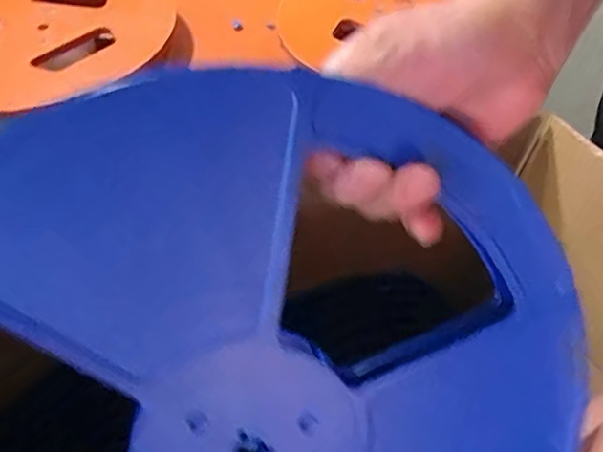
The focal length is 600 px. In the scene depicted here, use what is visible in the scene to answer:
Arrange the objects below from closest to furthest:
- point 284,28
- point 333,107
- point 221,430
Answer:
point 333,107 → point 221,430 → point 284,28

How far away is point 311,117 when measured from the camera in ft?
0.756

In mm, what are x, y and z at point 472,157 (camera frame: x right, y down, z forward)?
(72, -29, 249)

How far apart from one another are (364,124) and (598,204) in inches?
14.98

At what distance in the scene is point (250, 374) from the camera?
260 mm

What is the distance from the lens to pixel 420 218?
24.2 centimetres

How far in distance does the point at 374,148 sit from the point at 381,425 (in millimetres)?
129

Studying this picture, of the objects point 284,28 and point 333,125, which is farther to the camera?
point 284,28

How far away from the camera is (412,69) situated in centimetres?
23.1

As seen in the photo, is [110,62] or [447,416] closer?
[447,416]

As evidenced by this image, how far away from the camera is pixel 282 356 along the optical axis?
26.1cm

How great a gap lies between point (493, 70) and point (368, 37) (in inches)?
2.09

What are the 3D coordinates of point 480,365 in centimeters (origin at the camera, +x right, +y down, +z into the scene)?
(8.4, 6.5, 28.2)

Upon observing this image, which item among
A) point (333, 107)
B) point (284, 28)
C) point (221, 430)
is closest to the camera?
point (333, 107)

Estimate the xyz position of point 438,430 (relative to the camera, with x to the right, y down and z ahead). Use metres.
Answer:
(0.065, 0.096, 0.287)

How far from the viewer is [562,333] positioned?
0.282m

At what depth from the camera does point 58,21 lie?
26.12 inches

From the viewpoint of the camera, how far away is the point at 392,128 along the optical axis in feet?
0.783

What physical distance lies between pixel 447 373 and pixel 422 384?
0.013m

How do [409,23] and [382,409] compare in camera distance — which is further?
[382,409]

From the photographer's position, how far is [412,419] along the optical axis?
28.3 centimetres

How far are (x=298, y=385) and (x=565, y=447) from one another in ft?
0.470

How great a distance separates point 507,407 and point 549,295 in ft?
0.193
